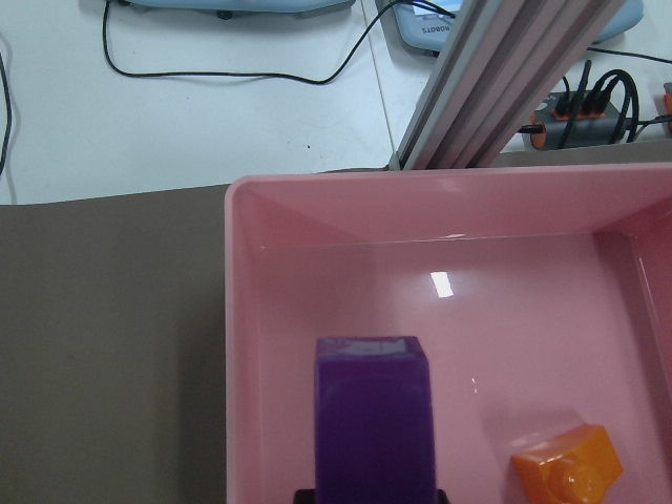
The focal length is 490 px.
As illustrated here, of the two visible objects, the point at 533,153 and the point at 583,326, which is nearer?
the point at 583,326

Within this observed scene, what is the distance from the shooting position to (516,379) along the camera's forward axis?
0.353 m

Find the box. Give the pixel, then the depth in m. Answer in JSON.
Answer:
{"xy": [240, 348], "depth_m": 0.265}

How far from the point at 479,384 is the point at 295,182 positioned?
0.198m

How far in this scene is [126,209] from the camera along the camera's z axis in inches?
14.41

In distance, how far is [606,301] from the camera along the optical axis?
377 millimetres

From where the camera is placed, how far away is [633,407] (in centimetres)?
35.5

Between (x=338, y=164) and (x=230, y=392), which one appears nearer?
(x=230, y=392)

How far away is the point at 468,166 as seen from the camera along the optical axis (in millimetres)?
354

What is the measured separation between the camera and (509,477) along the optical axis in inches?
13.06

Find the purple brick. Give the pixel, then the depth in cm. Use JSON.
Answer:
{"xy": [374, 414], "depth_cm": 13.1}

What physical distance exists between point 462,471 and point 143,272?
0.263 m

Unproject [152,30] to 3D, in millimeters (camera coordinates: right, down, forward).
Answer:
(-204, -249, 542)

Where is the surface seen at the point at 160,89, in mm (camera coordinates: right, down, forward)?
(-188, -176, 521)

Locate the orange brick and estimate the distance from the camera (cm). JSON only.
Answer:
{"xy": [568, 473], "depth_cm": 29.6}

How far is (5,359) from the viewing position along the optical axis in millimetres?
328

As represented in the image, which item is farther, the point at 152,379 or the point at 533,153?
the point at 533,153

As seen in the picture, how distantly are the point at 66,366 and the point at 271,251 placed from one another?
0.159 metres

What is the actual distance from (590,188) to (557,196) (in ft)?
0.067

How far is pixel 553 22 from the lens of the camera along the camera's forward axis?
21.9 cm
